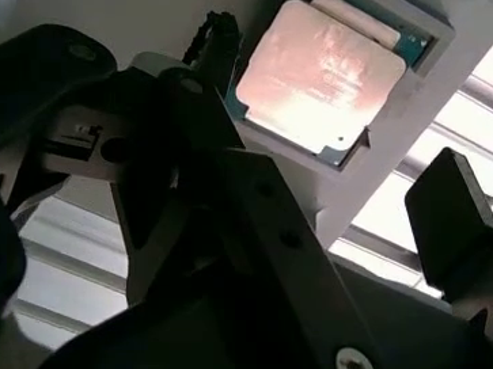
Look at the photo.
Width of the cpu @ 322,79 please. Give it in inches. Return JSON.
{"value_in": 1.7}
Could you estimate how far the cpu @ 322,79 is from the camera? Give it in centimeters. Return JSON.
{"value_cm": 16.6}
